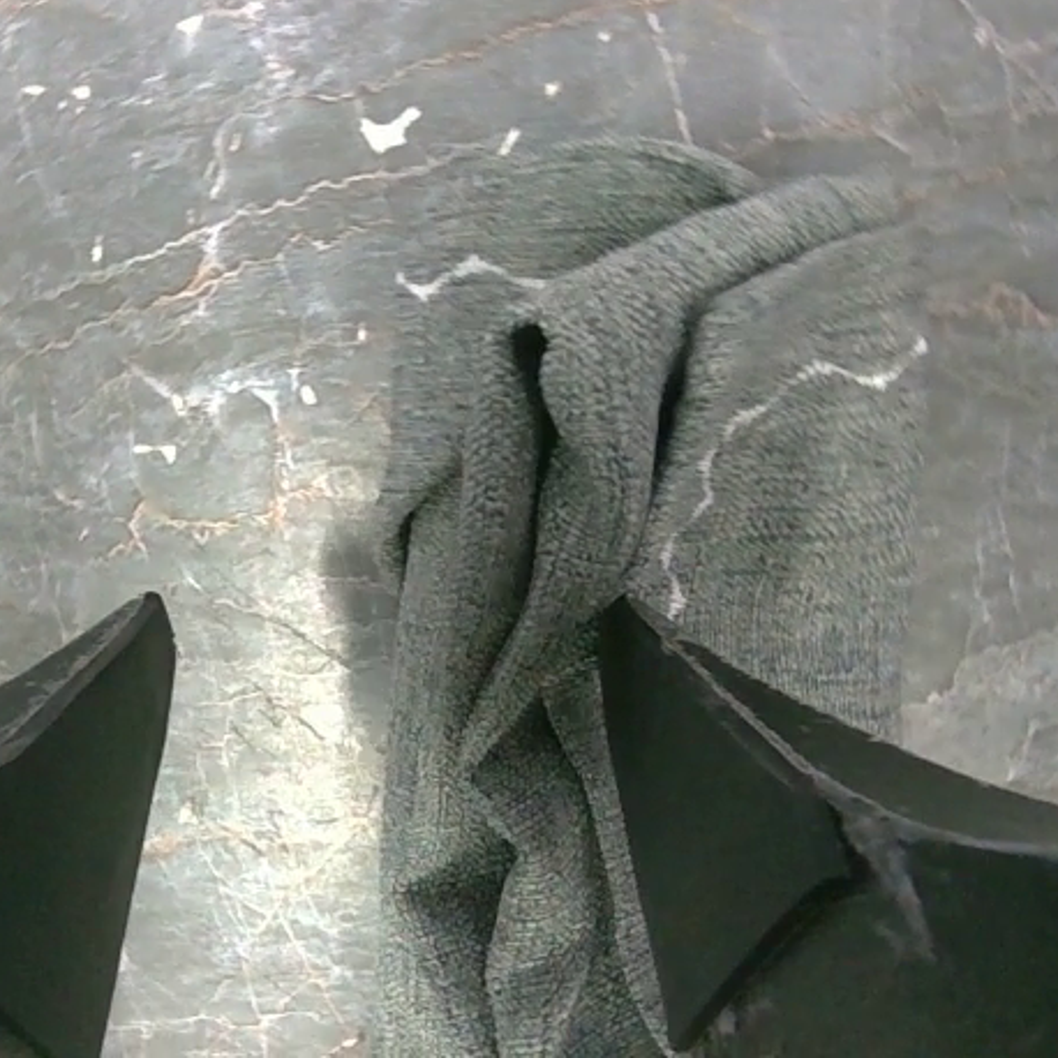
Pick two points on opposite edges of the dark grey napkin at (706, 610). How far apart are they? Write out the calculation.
Real size ≈ 8.7 cm
Endpoints: (399, 592), (902, 623)
Size in the image = √((902 - 399)² + (623 - 592)²) = 504 px
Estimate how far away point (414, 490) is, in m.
0.167
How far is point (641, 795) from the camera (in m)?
0.122
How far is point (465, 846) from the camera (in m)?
0.168
